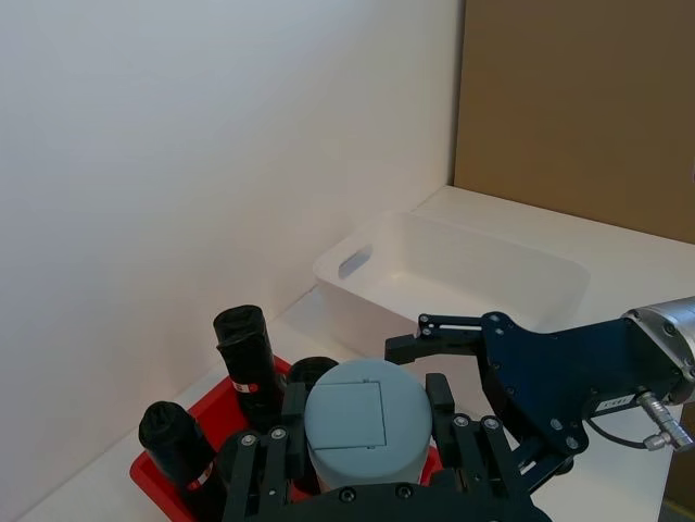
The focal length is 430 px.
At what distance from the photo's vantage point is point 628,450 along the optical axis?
1.464 feet

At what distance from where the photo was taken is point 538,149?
806 millimetres

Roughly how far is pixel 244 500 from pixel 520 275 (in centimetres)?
52.0

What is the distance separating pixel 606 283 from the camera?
66.1cm

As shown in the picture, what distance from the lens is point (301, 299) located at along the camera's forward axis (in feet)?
2.252

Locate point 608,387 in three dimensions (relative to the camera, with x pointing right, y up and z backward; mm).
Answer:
(134, -69, -219)

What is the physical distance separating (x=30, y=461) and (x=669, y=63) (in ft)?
3.165

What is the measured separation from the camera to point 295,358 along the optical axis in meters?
0.593

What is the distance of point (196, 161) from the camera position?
47.5cm

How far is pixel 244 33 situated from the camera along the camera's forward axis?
1.552ft

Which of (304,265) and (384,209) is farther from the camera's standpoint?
(384,209)

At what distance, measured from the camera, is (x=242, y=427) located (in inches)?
19.88

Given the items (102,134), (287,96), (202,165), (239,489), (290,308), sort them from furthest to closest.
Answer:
(290,308) → (287,96) → (202,165) → (102,134) → (239,489)

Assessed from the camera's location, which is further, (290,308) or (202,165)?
(290,308)

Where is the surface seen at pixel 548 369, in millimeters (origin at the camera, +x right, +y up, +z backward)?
(107, -61, -228)

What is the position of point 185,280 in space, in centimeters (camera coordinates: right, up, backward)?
(-19.7, -3.0, -51.0)

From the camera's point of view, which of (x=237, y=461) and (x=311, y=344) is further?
(x=311, y=344)

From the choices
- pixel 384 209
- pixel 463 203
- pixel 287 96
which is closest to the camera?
pixel 287 96

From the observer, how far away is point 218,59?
45.9cm

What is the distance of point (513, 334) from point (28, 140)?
40.0 centimetres

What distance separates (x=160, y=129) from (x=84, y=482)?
39.3cm

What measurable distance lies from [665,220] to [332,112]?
0.600 m

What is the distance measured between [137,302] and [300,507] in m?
0.411
